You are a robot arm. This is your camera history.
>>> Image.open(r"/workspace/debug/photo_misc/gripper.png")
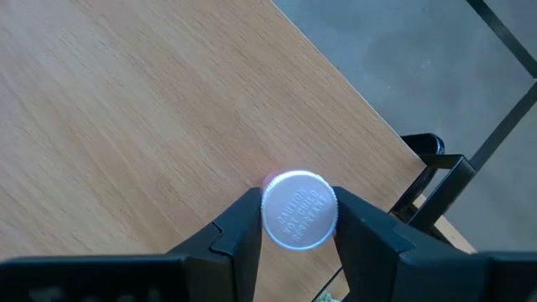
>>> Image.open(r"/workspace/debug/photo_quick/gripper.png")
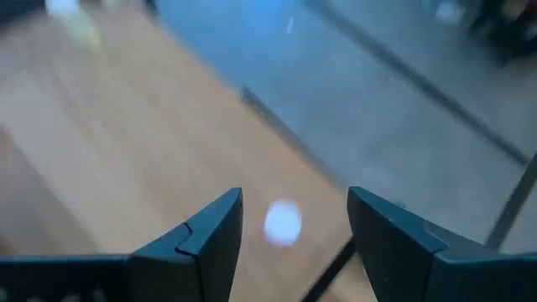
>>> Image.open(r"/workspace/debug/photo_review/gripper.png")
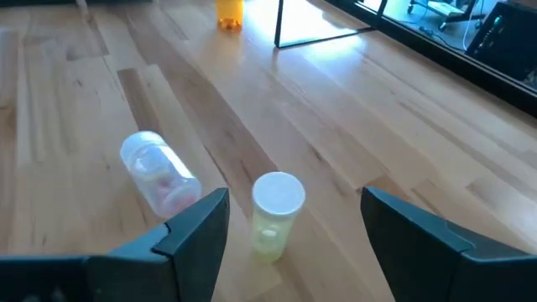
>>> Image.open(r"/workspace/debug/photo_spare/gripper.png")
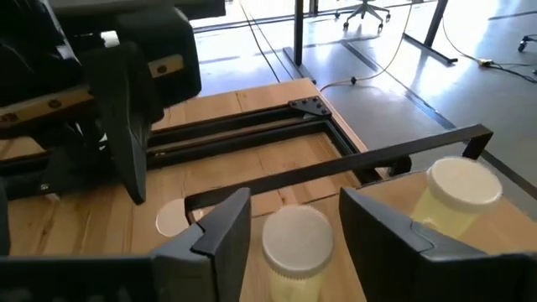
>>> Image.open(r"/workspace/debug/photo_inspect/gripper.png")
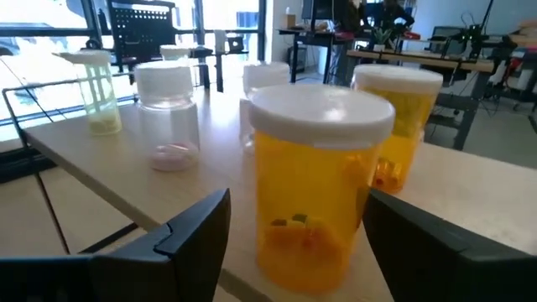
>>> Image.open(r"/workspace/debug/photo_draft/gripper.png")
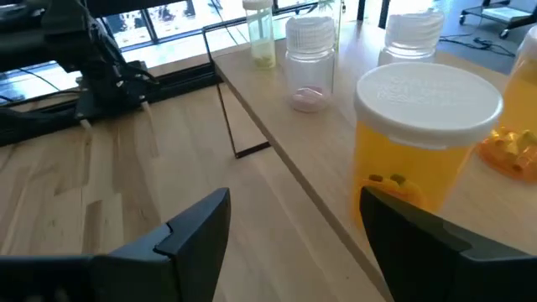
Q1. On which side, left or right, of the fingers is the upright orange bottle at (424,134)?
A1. right

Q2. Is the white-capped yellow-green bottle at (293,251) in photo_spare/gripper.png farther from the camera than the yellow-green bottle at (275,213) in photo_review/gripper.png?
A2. no

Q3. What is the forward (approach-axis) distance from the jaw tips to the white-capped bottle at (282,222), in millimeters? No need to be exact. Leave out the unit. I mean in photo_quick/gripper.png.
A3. 127

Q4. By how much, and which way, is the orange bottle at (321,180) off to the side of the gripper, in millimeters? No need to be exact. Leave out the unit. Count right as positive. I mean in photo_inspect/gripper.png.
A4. 3

